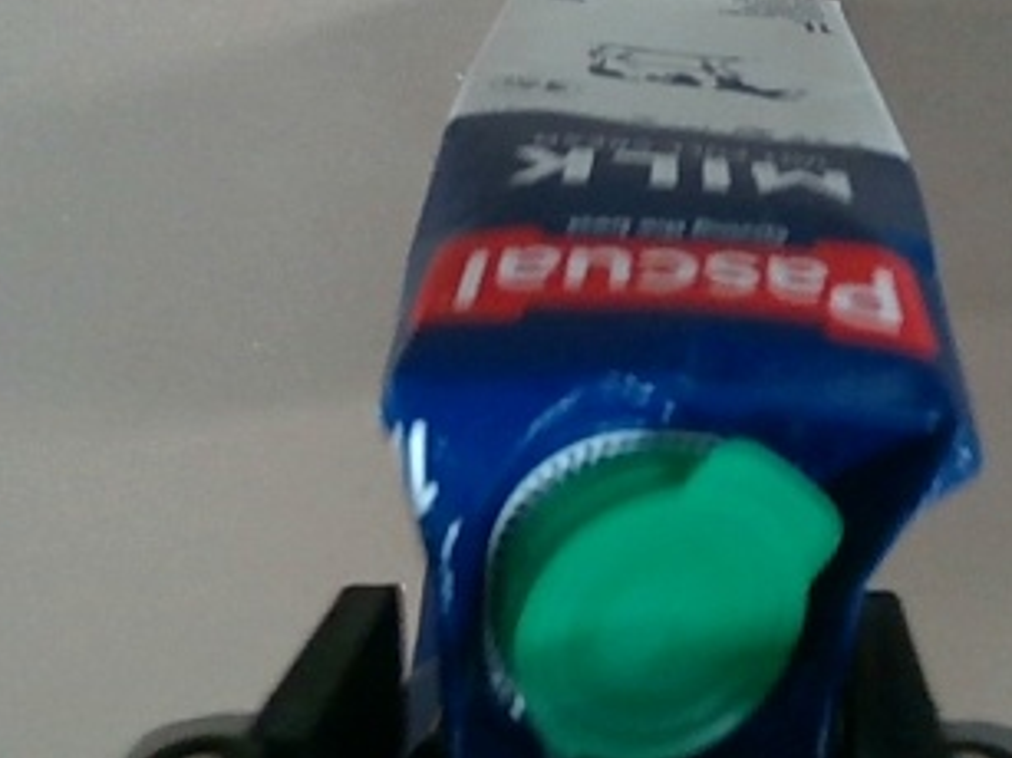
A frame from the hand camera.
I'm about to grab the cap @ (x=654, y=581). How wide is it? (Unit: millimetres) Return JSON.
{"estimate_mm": 35}
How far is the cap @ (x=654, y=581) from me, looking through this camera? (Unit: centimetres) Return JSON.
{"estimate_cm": 12.1}
